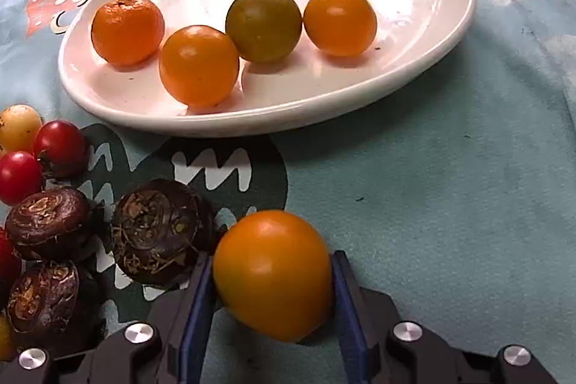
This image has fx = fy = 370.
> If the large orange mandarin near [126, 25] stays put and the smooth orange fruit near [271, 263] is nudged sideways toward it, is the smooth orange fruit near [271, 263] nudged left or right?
Left.
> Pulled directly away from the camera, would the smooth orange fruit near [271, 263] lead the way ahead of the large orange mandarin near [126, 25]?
No.
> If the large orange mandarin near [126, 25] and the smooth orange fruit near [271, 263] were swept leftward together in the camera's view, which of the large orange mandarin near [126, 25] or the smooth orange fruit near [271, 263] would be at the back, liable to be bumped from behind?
The smooth orange fruit.
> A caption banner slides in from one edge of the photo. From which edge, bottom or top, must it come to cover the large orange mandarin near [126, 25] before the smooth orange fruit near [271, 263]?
Top.
